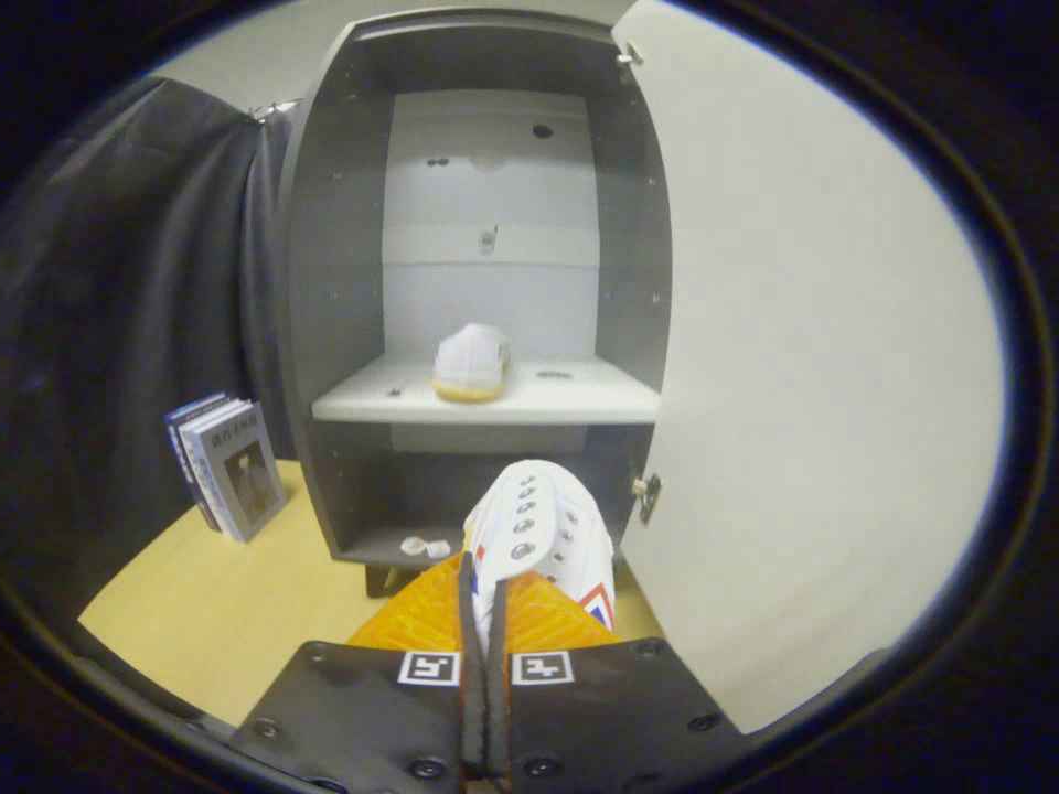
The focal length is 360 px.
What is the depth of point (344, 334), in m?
0.394
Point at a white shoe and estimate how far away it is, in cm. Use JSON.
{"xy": [473, 351], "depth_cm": 30.3}
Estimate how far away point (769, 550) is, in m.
0.154
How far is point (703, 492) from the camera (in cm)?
23.9
